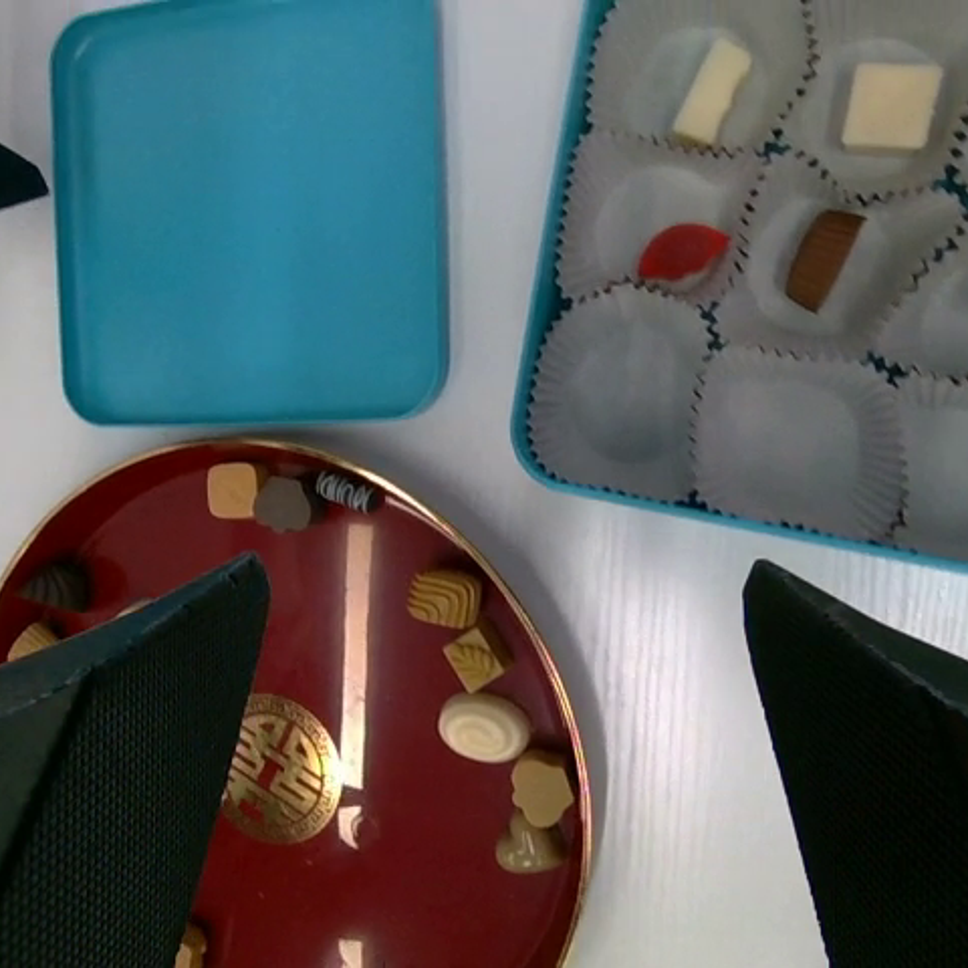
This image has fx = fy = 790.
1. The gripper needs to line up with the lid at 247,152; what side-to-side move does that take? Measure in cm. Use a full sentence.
In the left-right direction, the lid at 247,152 is displaced from the claw by 11.7 cm to the left.
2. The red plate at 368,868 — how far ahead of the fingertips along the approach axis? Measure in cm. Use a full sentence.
Moving straight along its axis, the tool tip reaches the level of the red plate after 1.0 cm.
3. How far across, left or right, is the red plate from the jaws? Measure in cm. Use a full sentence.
The side offset from the fingertips to the red plate works out to 6.3 cm to the left.
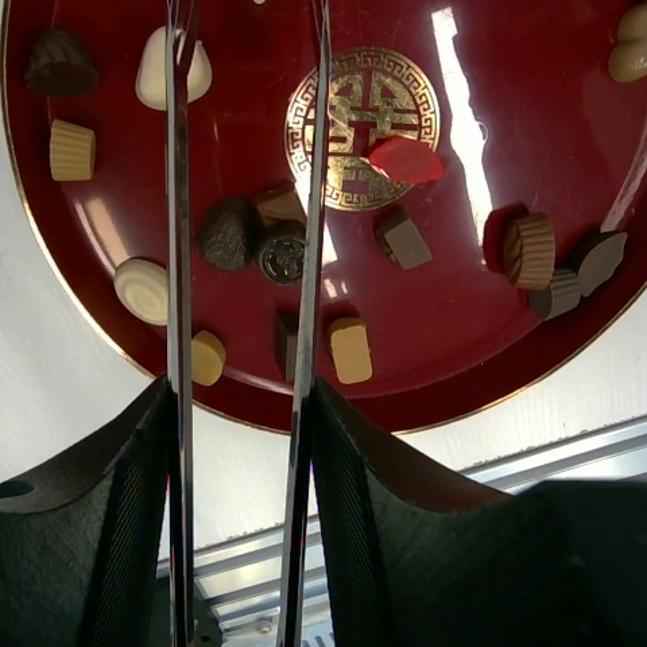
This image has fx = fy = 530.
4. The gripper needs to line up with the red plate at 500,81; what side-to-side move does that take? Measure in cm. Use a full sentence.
In the left-right direction, the red plate is displaced from the claw by 11.4 cm to the right.
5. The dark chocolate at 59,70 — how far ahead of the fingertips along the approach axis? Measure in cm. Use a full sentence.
Moving straight along its axis, the tool tip reaches the level of the dark chocolate at 59,70 after 12.8 cm.
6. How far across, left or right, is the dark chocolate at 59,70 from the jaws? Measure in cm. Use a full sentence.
The side offset from the fingertips to the dark chocolate at 59,70 works out to 7.1 cm to the left.
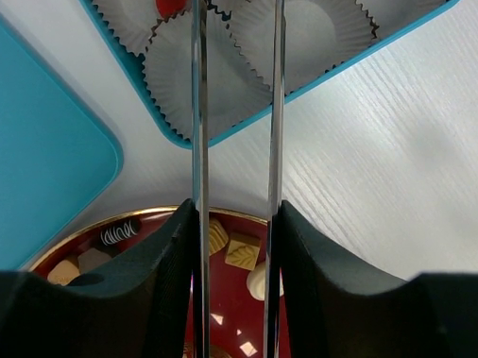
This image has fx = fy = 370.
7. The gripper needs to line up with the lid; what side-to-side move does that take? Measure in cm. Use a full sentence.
In the left-right direction, the lid is displaced from the claw by 14.8 cm to the left.
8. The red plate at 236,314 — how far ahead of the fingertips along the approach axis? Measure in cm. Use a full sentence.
Moving straight along its axis, the tool tip reaches the level of the red plate at 236,314 after 1.0 cm.
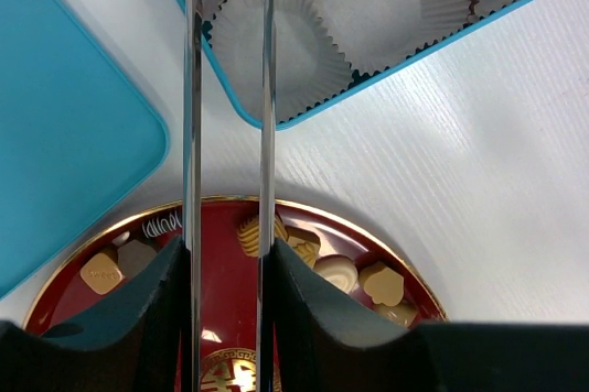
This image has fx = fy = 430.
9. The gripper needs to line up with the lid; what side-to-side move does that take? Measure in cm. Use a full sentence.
In the left-right direction, the lid is displaced from the claw by 13.3 cm to the left.
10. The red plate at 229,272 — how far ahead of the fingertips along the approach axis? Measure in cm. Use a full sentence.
Moving straight along its axis, the tool tip reaches the level of the red plate after 6.2 cm.
